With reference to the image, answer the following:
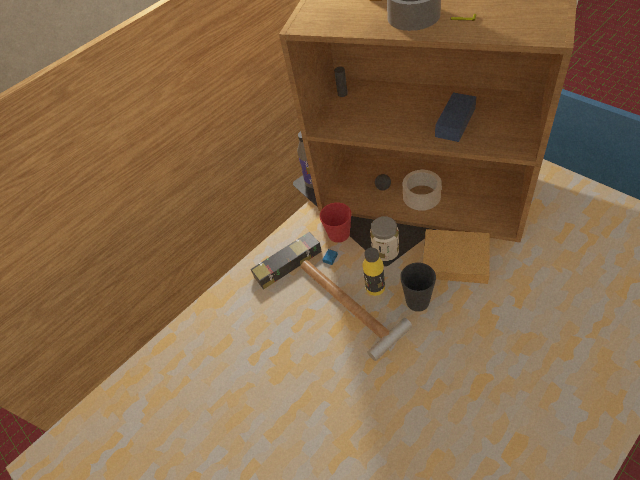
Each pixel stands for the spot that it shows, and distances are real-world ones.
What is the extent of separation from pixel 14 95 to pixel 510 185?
3.715 ft

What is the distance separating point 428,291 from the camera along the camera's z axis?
105.0cm

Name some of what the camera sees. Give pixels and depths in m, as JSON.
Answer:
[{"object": "box", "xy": [458, 255], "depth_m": 1.158}, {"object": "jar", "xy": [385, 237], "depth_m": 1.143}]

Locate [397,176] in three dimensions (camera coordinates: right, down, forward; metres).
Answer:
(0.208, -0.170, 1.364)

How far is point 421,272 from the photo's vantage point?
3.611ft

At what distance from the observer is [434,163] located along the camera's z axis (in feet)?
4.508

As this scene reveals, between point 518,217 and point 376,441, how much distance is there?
62.7 centimetres

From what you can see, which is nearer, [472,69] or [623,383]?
[623,383]

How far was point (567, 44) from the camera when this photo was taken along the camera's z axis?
0.806 m

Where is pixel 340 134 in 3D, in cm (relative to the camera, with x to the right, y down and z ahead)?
(4.5, -23.3, 112.7)

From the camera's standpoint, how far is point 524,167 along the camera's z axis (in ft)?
4.245

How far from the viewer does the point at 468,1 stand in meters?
0.924

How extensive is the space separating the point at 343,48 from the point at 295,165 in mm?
635

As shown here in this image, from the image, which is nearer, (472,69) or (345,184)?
(472,69)

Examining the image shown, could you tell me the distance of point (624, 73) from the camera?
264.2 cm

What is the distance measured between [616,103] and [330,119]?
201.6cm

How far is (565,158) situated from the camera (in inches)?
56.91
